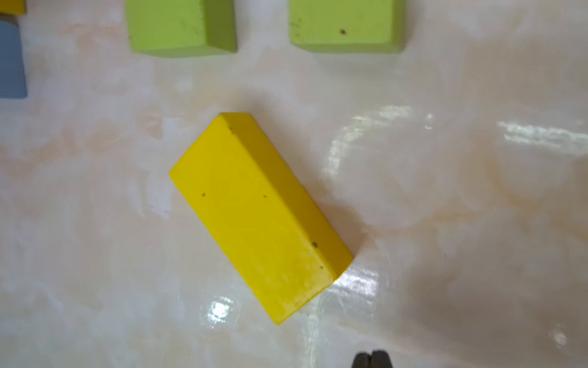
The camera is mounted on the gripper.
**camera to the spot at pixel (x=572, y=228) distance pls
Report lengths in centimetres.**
8.2cm

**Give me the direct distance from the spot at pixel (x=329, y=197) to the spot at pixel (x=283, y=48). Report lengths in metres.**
0.050m

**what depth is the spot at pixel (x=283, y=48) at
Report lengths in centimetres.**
11.6cm

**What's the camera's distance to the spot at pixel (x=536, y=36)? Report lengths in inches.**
3.2in

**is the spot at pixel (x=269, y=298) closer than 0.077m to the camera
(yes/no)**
no

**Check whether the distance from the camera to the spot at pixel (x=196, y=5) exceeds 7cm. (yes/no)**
yes

